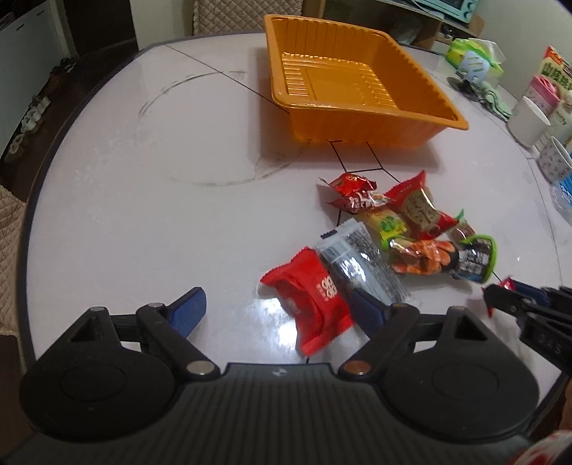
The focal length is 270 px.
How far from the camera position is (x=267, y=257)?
207 millimetres

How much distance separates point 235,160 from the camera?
9.88 inches

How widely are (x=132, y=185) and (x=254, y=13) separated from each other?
977 millimetres

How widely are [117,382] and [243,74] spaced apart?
15.08 inches

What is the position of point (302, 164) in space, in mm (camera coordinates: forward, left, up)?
(256, -23, 61)

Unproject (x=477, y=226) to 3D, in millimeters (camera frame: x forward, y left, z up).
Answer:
(244, -226, 0)

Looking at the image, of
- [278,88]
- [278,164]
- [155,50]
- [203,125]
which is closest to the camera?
[278,88]

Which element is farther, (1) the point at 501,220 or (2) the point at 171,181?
(1) the point at 501,220

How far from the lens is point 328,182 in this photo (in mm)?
248

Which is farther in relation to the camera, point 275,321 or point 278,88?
point 278,88

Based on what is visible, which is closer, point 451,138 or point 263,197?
point 263,197

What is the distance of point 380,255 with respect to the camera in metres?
0.190

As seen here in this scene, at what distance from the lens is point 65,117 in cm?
134.1

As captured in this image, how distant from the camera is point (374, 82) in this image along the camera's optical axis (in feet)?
1.172

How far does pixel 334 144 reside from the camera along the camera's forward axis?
0.902 feet

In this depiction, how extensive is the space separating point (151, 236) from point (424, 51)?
0.744 meters

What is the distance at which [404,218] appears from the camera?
0.695ft

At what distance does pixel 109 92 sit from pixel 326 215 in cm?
36.1

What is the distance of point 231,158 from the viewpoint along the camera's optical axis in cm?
25.2

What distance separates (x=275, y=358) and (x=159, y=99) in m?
0.324

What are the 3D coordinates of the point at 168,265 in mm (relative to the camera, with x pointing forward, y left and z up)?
(195, 88, -31)

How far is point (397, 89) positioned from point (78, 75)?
2713mm

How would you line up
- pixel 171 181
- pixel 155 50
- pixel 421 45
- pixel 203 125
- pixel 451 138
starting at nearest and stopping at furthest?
1. pixel 171 181
2. pixel 203 125
3. pixel 451 138
4. pixel 155 50
5. pixel 421 45
